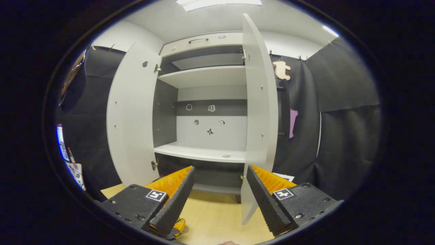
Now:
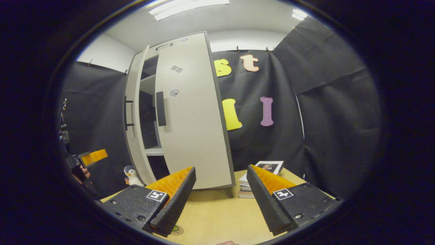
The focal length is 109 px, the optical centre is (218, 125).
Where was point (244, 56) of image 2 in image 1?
[277, 62]
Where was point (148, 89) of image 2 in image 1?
[175, 83]
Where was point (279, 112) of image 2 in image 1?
[301, 126]
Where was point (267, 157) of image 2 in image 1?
[279, 167]
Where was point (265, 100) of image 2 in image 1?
[291, 112]
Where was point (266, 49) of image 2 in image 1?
[299, 57]
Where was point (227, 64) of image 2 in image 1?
hidden
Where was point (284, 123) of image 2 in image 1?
[303, 138]
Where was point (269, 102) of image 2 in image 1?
[294, 115]
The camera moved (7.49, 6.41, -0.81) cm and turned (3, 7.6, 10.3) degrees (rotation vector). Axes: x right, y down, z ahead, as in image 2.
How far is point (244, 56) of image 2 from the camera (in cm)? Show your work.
Match in image 1: (277, 62)
Lens distortion: too large to triangulate
Depth ≈ 94.8 cm
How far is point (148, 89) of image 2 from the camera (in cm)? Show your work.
Match in image 1: (175, 83)
Lens distortion: too large to triangulate
Depth ≈ 59.8 cm
